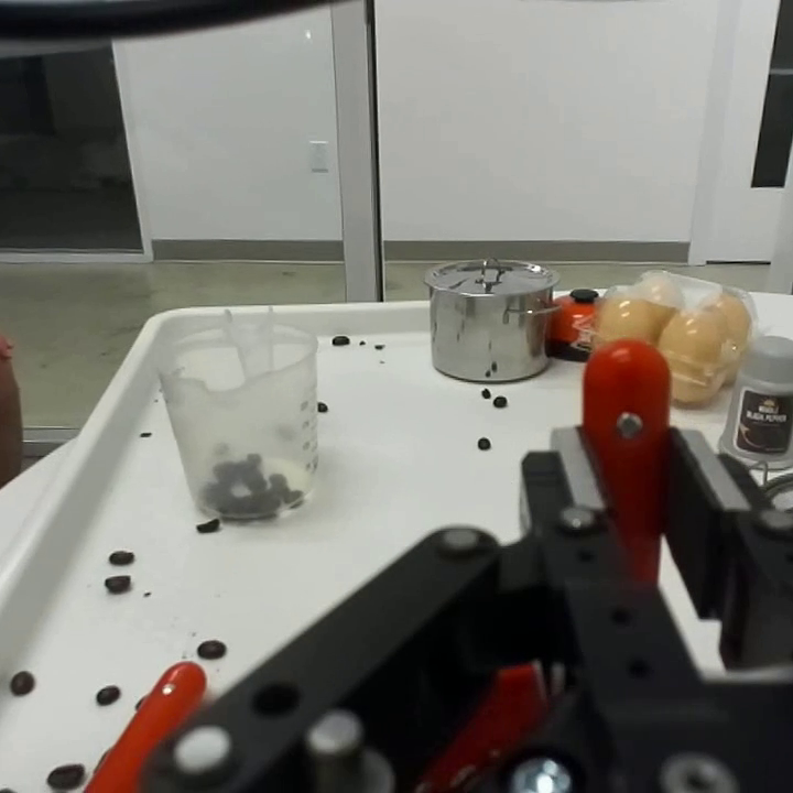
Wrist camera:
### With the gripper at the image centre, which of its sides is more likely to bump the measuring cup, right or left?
Left

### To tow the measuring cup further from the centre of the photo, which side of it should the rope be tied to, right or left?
Left

